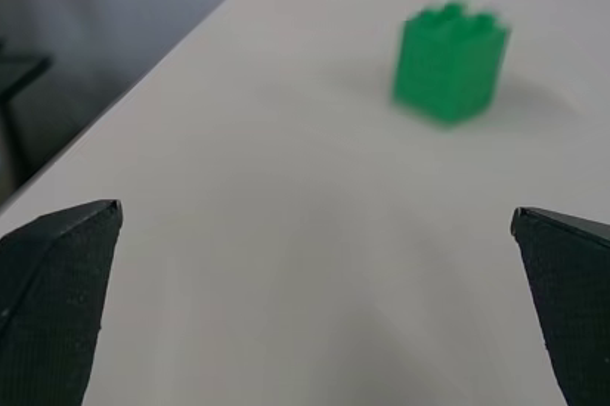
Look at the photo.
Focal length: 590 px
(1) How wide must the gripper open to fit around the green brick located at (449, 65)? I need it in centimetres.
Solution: 4.7
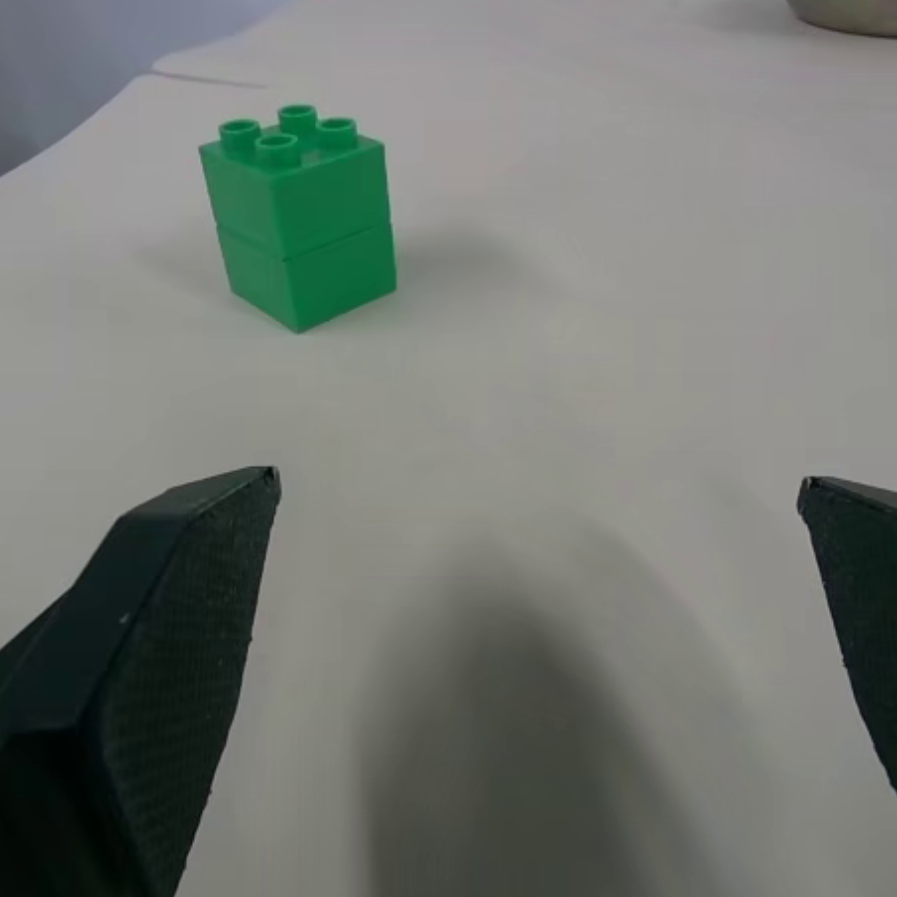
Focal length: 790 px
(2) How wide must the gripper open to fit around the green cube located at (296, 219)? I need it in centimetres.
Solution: 5.0
